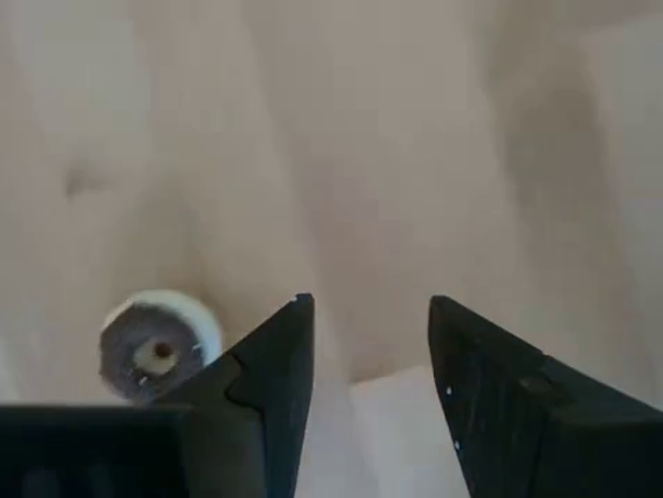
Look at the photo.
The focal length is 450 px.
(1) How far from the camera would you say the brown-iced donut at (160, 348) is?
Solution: 18.2 cm
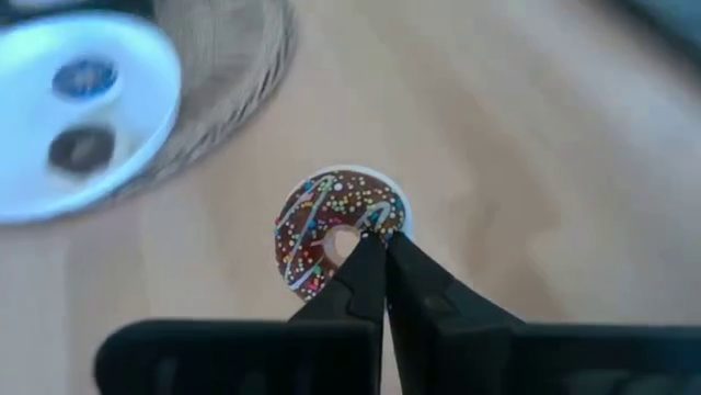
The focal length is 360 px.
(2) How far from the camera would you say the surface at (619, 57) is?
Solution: 32.9 cm
